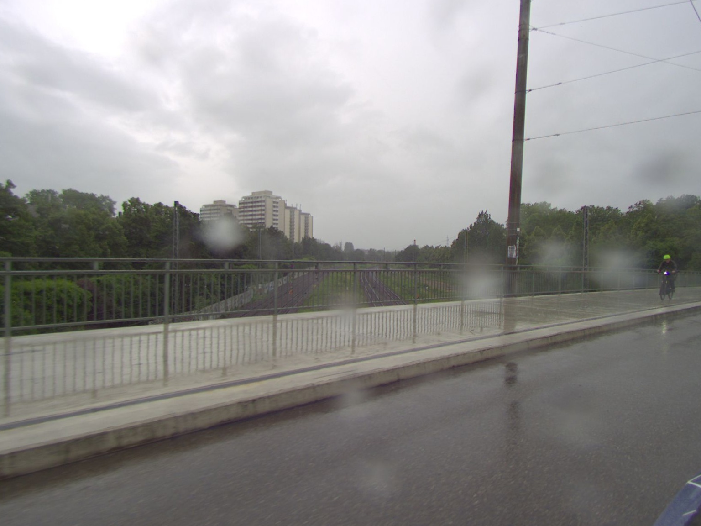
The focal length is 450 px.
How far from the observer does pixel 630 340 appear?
9.11 m

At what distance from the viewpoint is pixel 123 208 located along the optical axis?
71.5 meters

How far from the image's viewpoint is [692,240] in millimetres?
64906

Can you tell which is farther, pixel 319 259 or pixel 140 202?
pixel 140 202

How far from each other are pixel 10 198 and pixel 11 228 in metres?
3.13

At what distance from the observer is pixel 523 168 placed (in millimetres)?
17451

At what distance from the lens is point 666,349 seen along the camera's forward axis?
813 cm

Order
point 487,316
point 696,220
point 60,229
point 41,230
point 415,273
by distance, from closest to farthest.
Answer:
point 487,316 → point 415,273 → point 41,230 → point 60,229 → point 696,220

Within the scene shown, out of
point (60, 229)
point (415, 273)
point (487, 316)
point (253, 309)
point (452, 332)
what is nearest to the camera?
point (452, 332)

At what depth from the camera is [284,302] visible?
10.2 meters

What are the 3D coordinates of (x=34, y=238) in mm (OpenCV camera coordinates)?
(-32106, -2397, 45227)

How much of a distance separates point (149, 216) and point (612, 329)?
72779 mm

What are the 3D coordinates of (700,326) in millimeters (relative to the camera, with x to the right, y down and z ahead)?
(8677, 1519, 11510)

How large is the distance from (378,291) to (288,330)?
14.7 ft

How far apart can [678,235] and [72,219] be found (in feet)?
273

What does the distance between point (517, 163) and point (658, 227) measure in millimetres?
69724

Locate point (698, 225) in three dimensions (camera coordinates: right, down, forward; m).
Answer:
(53.68, -5.53, 71.35)

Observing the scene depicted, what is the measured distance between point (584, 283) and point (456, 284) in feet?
33.1

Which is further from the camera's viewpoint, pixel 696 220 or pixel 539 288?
pixel 696 220

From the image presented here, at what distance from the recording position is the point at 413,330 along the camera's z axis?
8387 millimetres

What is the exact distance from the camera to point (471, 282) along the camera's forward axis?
15179 mm

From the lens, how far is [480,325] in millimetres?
9277

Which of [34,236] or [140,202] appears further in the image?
[140,202]
